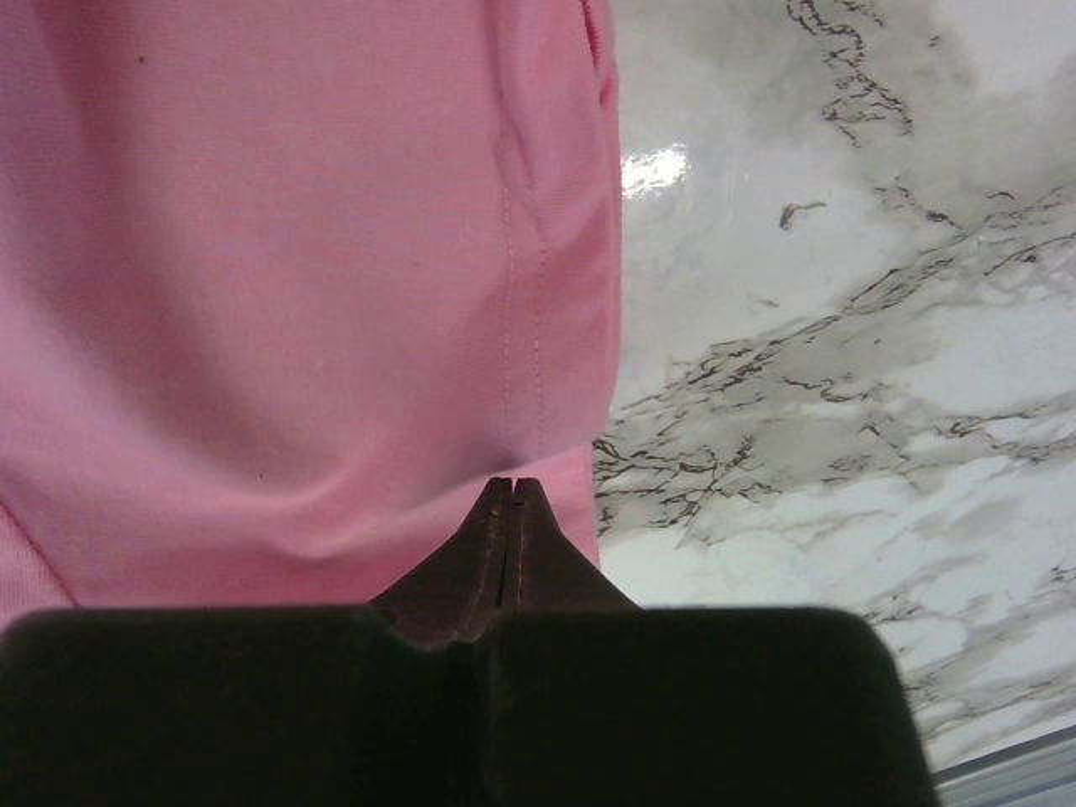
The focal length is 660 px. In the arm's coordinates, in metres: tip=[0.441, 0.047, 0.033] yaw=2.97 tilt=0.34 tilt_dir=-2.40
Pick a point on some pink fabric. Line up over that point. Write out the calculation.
Pink fabric: at (311, 231)
Where the gripper would land: (505, 458)
Offset right in the image ~ -0.033 m
Offset up in the image ~ 0.059 m
Image right, in the arm's axes = (cos(yaw), sin(yaw)) = (cos(2.97), sin(2.97)) = (-0.985, 0.171)
Image up, in the arm's axes = (-sin(yaw), cos(yaw)) = (-0.171, -0.985)
Move = offset right * image right + offset up * image up = -0.033 * (-0.985, 0.171) + 0.059 * (-0.171, -0.985) = (0.022, -0.064) m
Target = tip + move = (0.441, 0.047) + (0.022, -0.064) = (0.463, -0.017) m
Distance to move = sqrt(0.022**2 + (-0.064)**2) = 0.068 m
Lined up before the move (within 0.02 m)? 0.068 >= 0.02, so no
